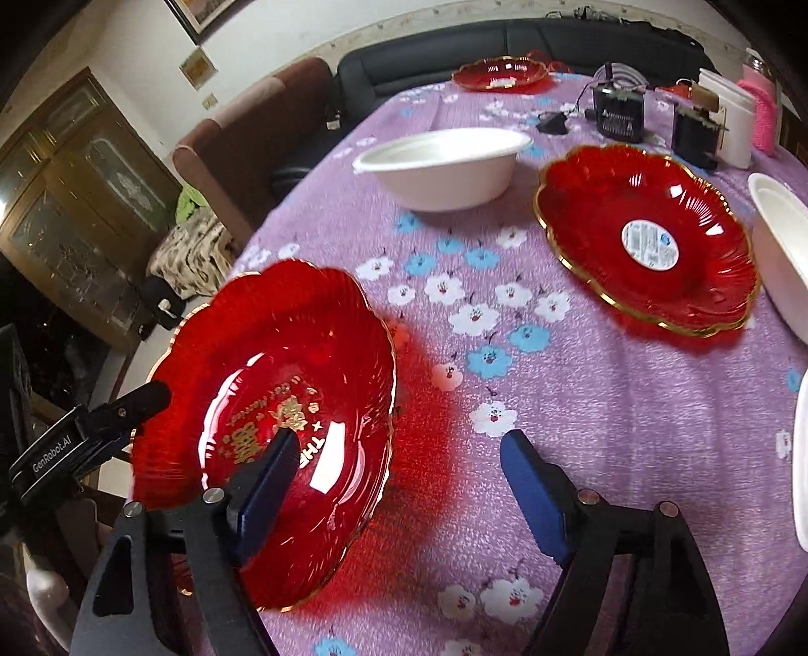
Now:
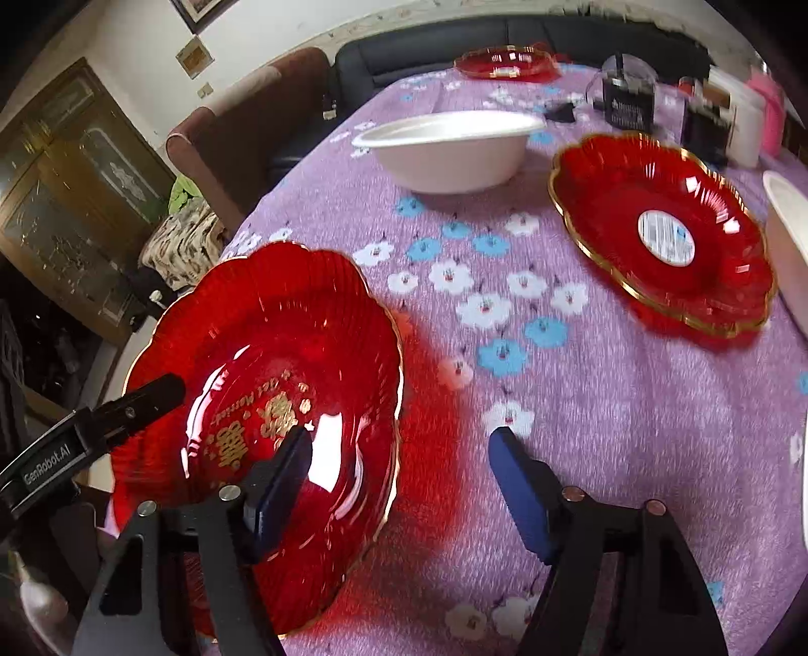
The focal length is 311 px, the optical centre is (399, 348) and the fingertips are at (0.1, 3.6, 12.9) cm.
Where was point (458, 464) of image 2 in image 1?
[448, 457]
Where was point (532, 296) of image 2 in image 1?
[518, 305]
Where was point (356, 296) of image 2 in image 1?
[358, 309]
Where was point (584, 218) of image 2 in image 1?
[568, 231]
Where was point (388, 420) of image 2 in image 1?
[385, 419]
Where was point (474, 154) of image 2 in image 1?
[466, 175]
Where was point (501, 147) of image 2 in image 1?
[491, 167]
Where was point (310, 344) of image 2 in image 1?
[317, 352]
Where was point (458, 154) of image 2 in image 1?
[451, 175]
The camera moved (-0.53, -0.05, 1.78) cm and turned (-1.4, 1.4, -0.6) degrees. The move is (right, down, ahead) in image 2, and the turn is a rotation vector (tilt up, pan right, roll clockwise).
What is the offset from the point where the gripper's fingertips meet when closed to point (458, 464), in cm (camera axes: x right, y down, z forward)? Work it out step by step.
In image 1: (448, 457)
Lens distortion: small
Without the rotation = (448, 457) rotated by (1.4, -1.4, 0.6) degrees = (439, 449)
Shift in x = 439 - 458 = -19 px
Pixels from centre = 439 - 399 = 40 px
Depth = (focal length · move right - pixels from centre · move ahead) / shift = (311 · (-0.53) - 40 · 1.78) / (-19) = (-164.83 - 71.2) / (-19) = -236.03 / (-19) = 12.4 cm
Right of the camera ≈ 2.5 cm
Down from the camera ≈ 5.0 cm
From the fingertips = (right, down, depth) - fingertips = (2.5, 5.0, 12.4) - (0.1, 3.6, 12.9) = (2.4, 1.4, -0.5) cm
Between the fingers? maybe
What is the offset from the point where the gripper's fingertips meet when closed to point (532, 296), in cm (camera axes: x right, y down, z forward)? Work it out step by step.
In image 1: (518, 305)
Lens distortion: too large to triangulate
Depth ≈ 14.6 cm
Right of the camera ≈ 6.8 cm
Down from the camera ≈ -2.6 cm
From the fingertips = (right, down, depth) - fingertips = (6.8, -2.6, 14.6) - (0.1, 3.6, 12.9) = (6.7, -6.2, 1.7) cm
Between the fingers? no
